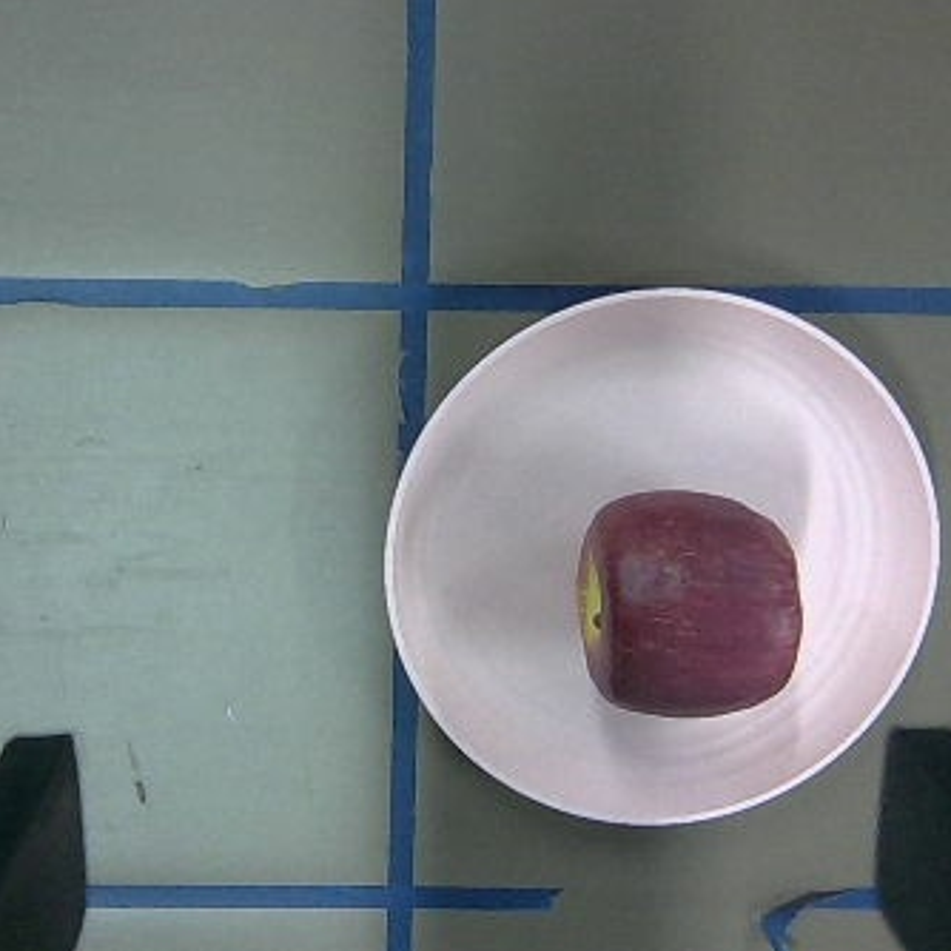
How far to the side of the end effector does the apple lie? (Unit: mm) 79 millimeters to the right
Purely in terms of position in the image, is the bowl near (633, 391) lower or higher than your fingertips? higher
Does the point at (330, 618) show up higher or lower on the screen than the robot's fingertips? higher
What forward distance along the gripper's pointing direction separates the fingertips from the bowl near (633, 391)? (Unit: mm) 331 millimeters
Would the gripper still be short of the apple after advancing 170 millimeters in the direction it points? yes
